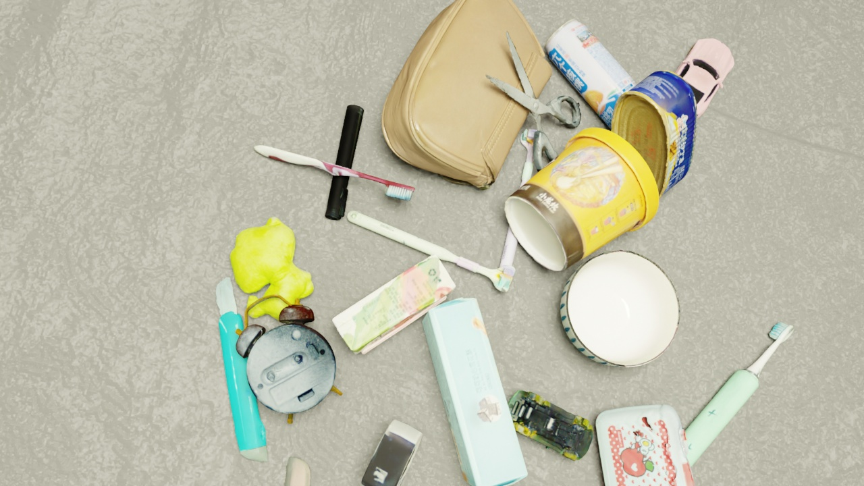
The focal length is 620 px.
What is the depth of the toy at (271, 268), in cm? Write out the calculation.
Edge pixels: (243, 230), (278, 317)
True size across the view ≈ 9.7 cm
Size in the image = √((278 - 243)² + (317 - 230)²) = 94 px
Depth = focal length · true size / size in the image = 620 · 9.7 / 94 = 64.0 cm
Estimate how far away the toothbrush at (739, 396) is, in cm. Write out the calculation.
Edge pixels: (792, 325), (687, 450)
True size across the view ≈ 17.1 cm
Size in the image = √((792 - 687)² + (450 - 325)²) = 163 px
Depth = focal length · true size / size in the image = 620 · 17.1 / 163 = 65.0 cm
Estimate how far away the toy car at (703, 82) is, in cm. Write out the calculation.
Edge pixels: (733, 58), (696, 115)
True size across the view ≈ 8.1 cm
Size in the image = √((733 - 696)² + (115 - 58)²) = 68 px
Depth = focal length · true size / size in the image = 620 · 8.1 / 68 = 73.9 cm
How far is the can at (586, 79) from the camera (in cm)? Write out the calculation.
Edge pixels: (549, 36), (613, 112)
True size across the view ≈ 11.4 cm
Size in the image = √((613 - 549)² + (112 - 36)²) = 99 px
Depth = focal length · true size / size in the image = 620 · 11.4 / 99 = 71.4 cm
